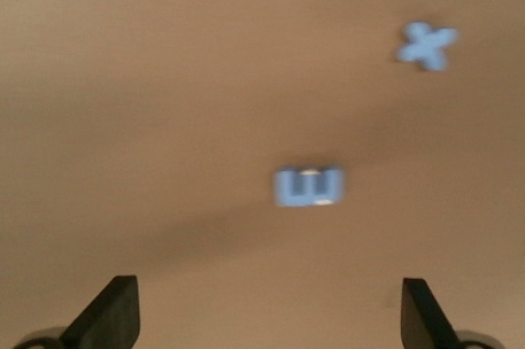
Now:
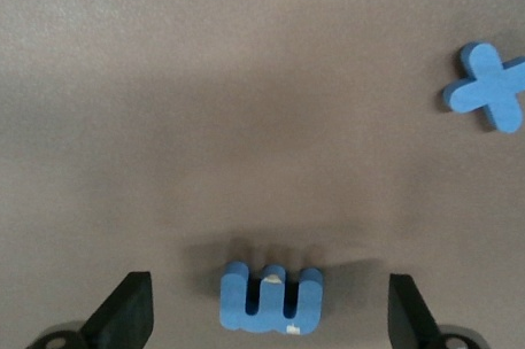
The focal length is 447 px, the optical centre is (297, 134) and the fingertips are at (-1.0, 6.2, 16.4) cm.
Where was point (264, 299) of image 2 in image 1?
[305, 184]
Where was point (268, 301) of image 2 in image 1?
[307, 185]
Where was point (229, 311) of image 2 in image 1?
[280, 196]
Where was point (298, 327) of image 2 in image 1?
[330, 199]
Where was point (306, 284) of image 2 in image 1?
[333, 171]
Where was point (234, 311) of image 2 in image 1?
[284, 195]
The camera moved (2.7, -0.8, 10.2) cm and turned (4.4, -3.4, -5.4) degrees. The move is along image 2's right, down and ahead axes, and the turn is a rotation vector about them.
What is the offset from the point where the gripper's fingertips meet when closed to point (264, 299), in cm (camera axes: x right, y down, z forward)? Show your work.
In image 1: (305, 184)
Lens distortion: small
Without the rotation = (305, 184) rotated by (-4.4, 3.4, 5.4) degrees = (325, 221)
Parallax in y = 221 - 299 = -78 px
Pixels from centre = 221 - 134 = 87 px
Depth = (focal length * move down - pixels from centre * move ahead) / parallax = (447 * (-0.8) - 87 * 10.2) / (-78) = (-357.6 - 887.4) / (-78) = -1245 / (-78) = 16.0 cm
Right of the camera = (x - centre x) * depth / focal length = (264 - 297) * 16.0 / 447 = -1.2 cm
Down from the camera = (y - centre y) * depth / focal length = (299 - 134) * 16.0 / 447 = 5.9 cm
Offset = (right, down, depth) - fingertips = (-1.2, 5.9, 16.0) - (-1.0, 6.2, 16.4) = (-0.2, -0.3, -0.4) cm
Between the fingers? yes
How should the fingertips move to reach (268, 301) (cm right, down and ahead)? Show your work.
In image 1: (307, 185)
Lens distortion: small
Without the rotation = (307, 185) rotated by (-4.4, 3.4, 5.4) degrees = (327, 222)
Parallax in y = 222 - 301 = -79 px
Pixels from centre = 222 - 134 = 88 px
Depth = (focal length * move down - pixels from centre * move ahead) / parallax = (447 * (-0.8) - 88 * 10.2) / (-79) = (-357.6 - 897.6) / (-79) = -1255.2 / (-79) = 15.9 cm
Right of the camera = (x - centre x) * depth / focal length = (268 - 297) * 15.9 / 447 = -1.0 cm
Down from the camera = (y - centre y) * depth / focal length = (301 - 134) * 15.9 / 447 = 5.9 cm
Offset = (right, down, depth) - fingertips = (-1.0, 5.9, 15.9) - (-1.0, 6.2, 16.4) = (0.0, -0.3, -0.5) cm
Between the fingers? yes
